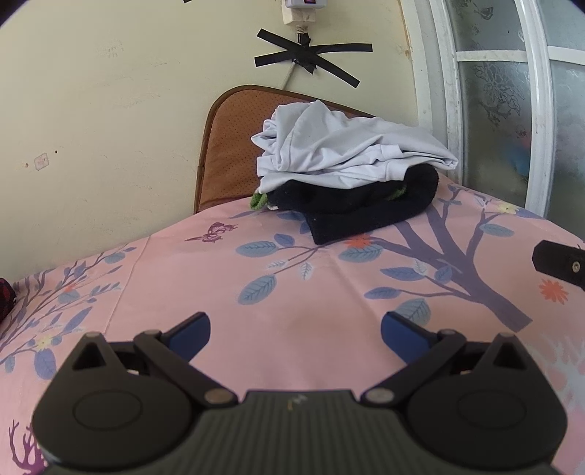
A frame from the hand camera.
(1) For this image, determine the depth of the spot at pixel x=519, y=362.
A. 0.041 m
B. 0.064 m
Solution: B
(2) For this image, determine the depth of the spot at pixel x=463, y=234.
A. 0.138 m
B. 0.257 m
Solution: B
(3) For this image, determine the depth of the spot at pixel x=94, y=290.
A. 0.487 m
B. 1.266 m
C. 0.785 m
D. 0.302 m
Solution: D
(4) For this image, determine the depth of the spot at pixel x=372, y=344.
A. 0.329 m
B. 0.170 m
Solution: B
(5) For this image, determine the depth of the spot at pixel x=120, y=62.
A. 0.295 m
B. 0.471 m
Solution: A
